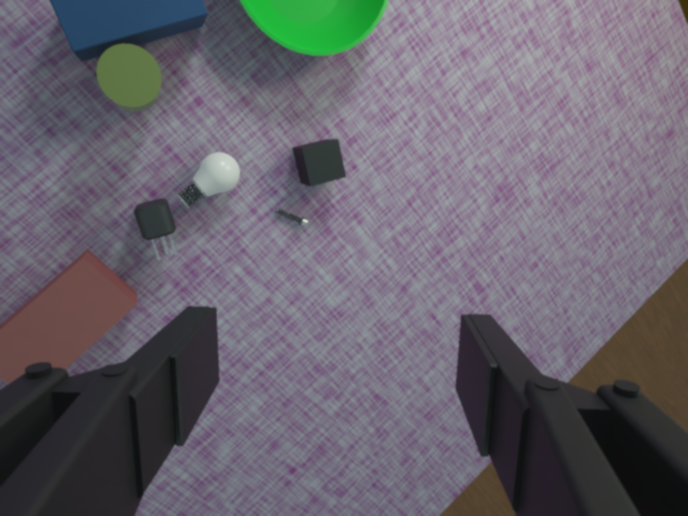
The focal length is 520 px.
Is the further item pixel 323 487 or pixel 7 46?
pixel 323 487

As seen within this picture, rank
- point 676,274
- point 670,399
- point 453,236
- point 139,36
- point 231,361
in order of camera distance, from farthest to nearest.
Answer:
point 670,399
point 676,274
point 453,236
point 231,361
point 139,36

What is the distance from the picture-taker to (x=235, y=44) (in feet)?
1.294

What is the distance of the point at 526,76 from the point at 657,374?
5.989 ft

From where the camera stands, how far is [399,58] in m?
0.442

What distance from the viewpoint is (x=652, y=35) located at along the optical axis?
53.0cm

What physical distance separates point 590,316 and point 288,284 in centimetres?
35.7

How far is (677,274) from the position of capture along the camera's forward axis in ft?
5.984

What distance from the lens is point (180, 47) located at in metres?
0.382

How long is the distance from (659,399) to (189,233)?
6.845 ft

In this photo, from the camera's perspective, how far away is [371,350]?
495 millimetres

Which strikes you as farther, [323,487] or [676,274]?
[676,274]

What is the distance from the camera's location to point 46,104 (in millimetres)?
361

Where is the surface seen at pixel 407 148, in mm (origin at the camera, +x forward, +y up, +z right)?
(463, 98, 57)

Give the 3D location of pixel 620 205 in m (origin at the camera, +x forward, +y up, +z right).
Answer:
(0.565, 0.057, 0.303)

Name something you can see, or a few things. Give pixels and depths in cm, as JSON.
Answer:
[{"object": "bolt", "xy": [292, 217], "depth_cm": 43.3}, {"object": "cylinder", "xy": [129, 76], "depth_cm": 31.7}, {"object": "cube", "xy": [319, 161], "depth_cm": 40.6}, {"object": "bulb", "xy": [211, 178], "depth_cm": 38.3}, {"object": "charger", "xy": [156, 223], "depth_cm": 36.8}, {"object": "block", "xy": [124, 22], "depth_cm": 32.7}]

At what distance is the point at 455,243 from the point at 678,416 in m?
2.013

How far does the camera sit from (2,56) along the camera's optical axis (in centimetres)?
34.6
